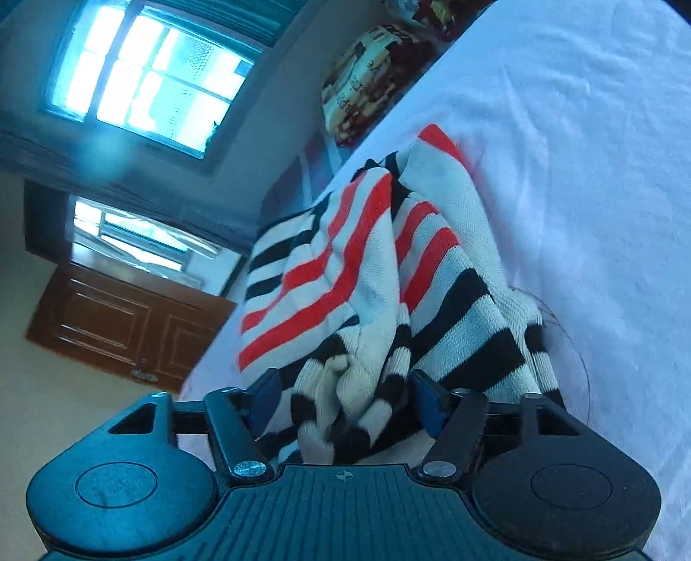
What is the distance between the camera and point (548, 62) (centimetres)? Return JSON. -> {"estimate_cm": 15.1}
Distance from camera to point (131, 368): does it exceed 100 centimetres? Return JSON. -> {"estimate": true}
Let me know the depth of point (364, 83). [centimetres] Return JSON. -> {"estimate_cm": 89.3}
